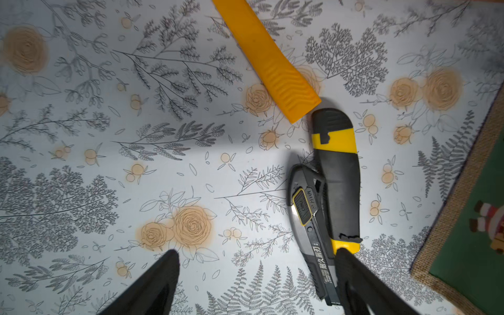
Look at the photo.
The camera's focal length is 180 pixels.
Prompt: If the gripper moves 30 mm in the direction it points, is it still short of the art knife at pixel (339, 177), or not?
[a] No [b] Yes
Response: [b] Yes

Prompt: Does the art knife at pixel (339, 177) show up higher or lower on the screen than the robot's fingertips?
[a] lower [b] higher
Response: [b] higher

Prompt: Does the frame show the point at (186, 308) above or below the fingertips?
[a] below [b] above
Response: [a] below

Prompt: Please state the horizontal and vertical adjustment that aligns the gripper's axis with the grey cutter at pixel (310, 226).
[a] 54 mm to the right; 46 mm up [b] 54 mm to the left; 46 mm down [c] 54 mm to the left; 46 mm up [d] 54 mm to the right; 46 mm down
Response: [d] 54 mm to the right; 46 mm down

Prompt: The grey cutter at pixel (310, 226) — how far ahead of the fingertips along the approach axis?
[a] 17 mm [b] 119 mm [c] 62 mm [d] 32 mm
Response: [c] 62 mm

